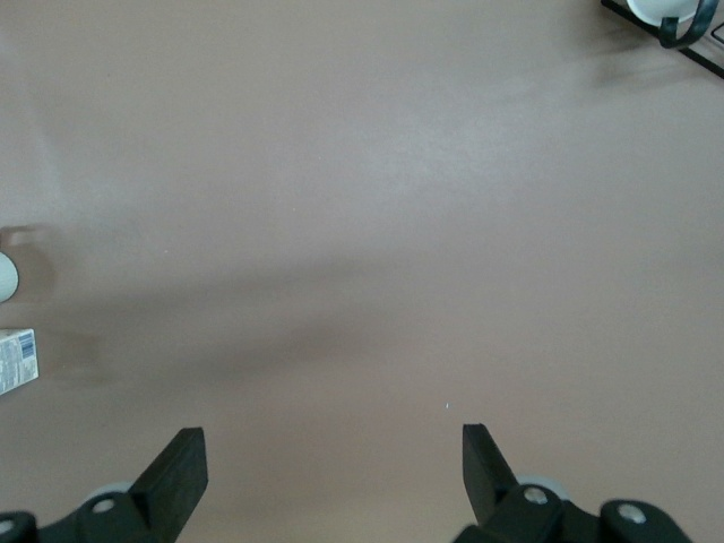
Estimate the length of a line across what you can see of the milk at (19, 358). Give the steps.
Actual size ≈ 7.5 cm
Opposite edges: (19, 329), (19, 386)
Apparent size = 386 - 329 = 57 px
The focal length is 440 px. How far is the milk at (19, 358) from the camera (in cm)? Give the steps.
Depth = focal length * actual size / apparent size = 440 * 7.5 / 57 = 57.9 cm
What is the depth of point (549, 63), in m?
0.537
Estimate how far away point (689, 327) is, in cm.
58.8
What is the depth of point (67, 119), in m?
0.559
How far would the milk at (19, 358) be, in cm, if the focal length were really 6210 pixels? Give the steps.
Depth = focal length * actual size / apparent size = 6210 * 7.5 / 57 = 817.1 cm
